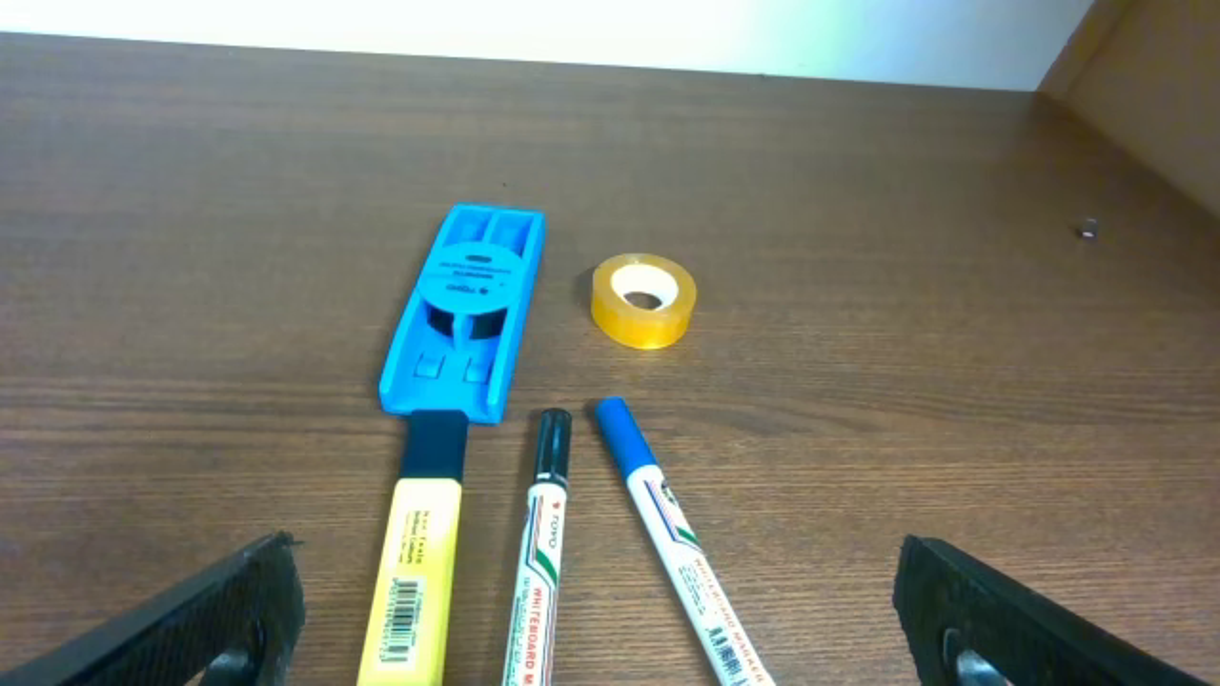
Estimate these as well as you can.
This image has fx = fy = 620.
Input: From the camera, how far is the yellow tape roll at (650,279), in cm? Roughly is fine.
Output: Around 34 cm.
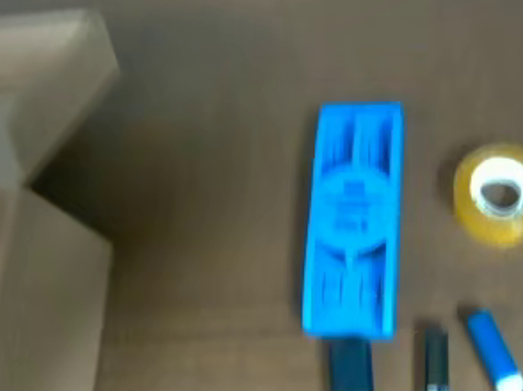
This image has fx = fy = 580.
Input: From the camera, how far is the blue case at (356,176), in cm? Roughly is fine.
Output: Around 34 cm.
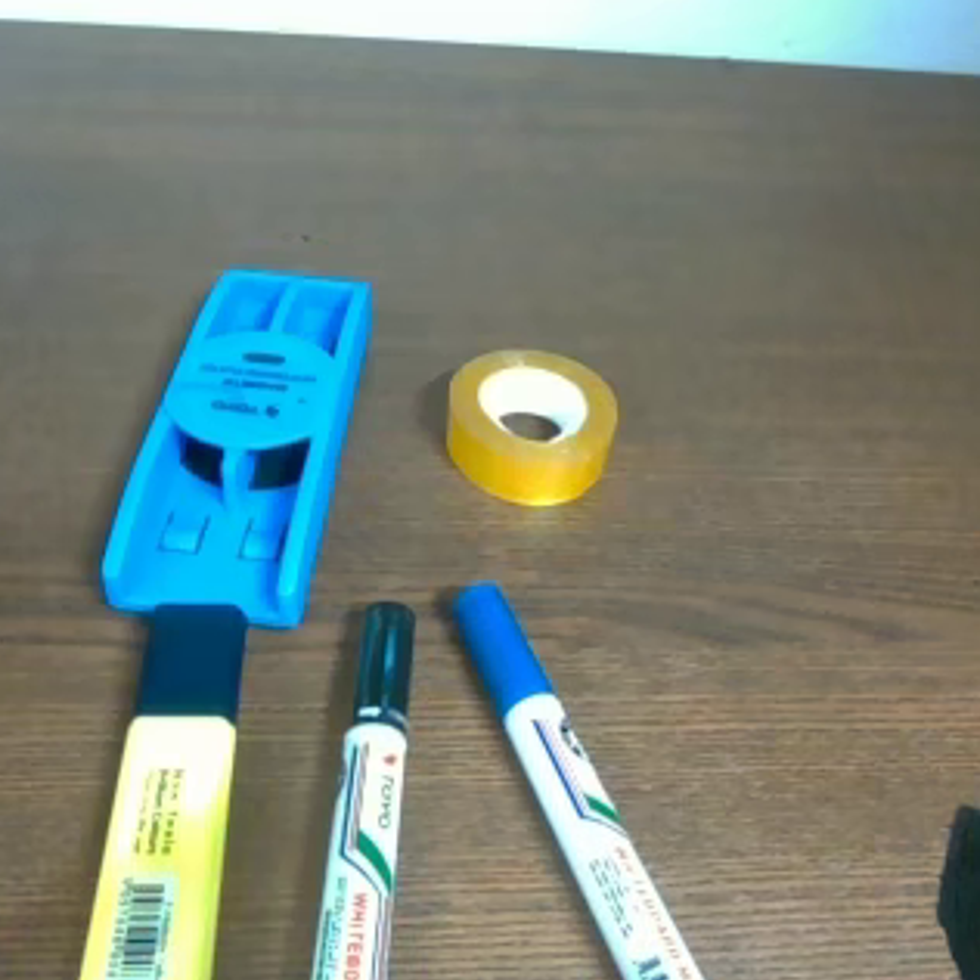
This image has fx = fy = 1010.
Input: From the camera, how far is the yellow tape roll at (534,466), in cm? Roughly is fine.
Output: Around 31 cm.
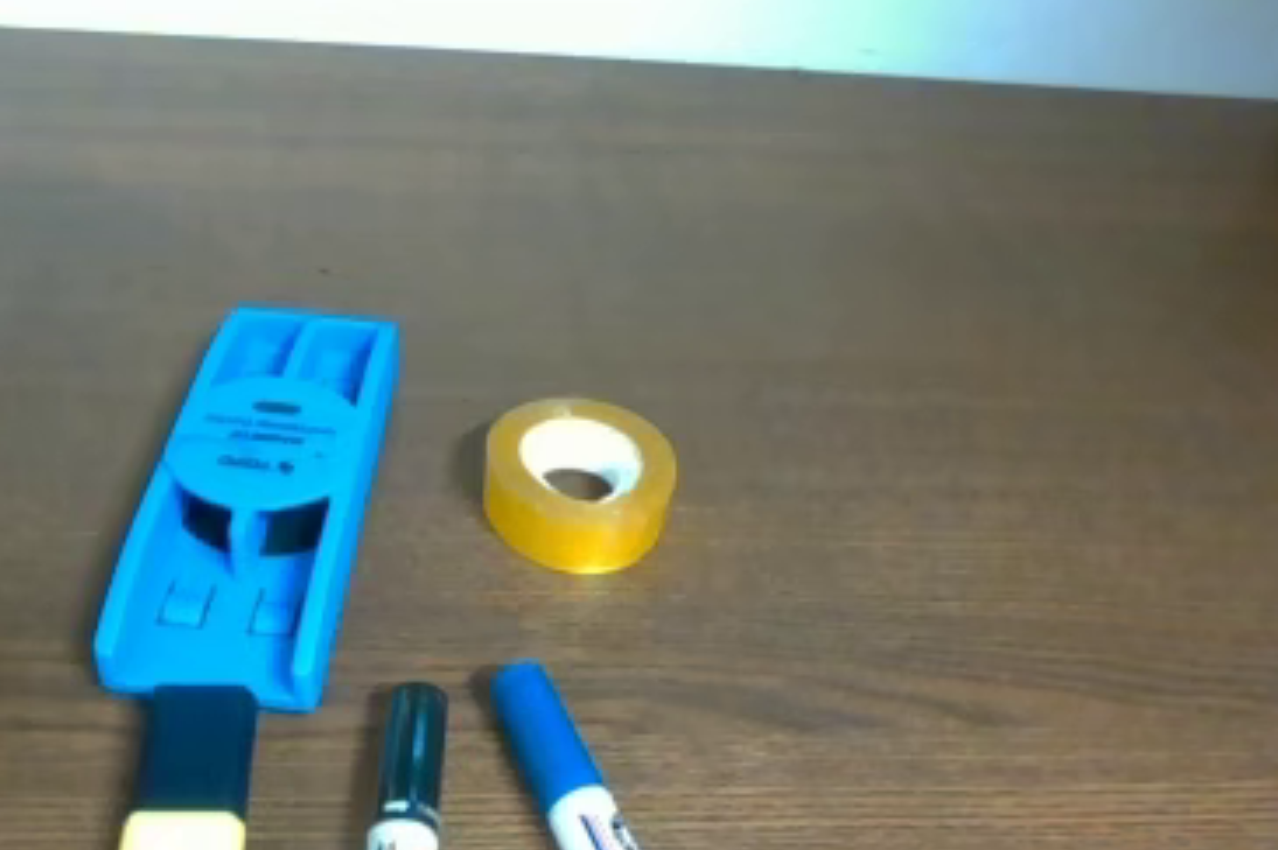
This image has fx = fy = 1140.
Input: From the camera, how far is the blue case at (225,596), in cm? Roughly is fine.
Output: Around 29 cm.
